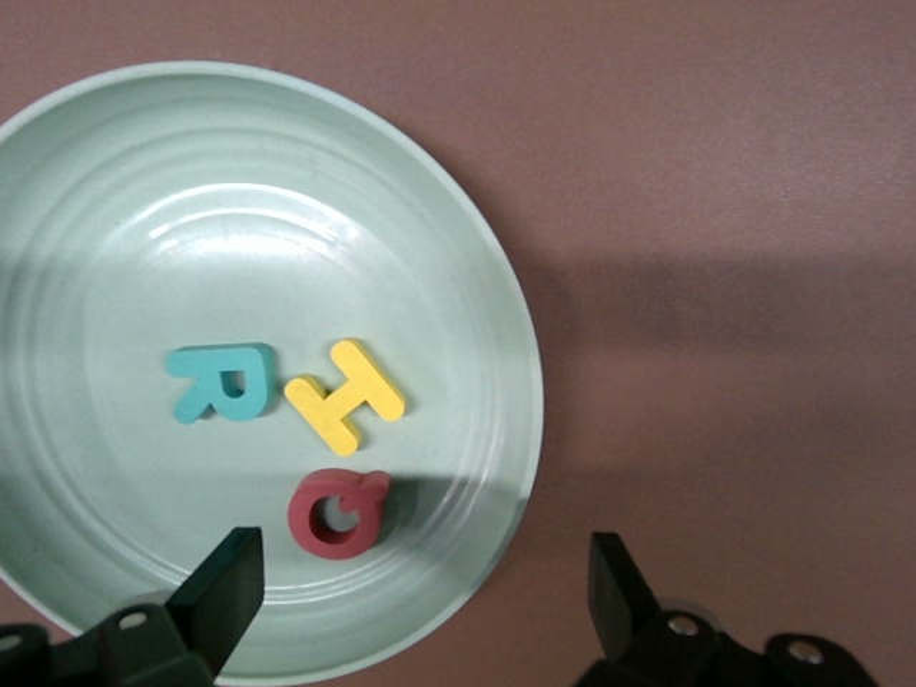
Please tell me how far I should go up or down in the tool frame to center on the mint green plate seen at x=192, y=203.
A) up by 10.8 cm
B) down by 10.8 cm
A)
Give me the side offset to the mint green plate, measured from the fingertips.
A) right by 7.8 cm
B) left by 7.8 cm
B)
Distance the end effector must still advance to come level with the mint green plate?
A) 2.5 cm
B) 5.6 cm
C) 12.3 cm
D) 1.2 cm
A)
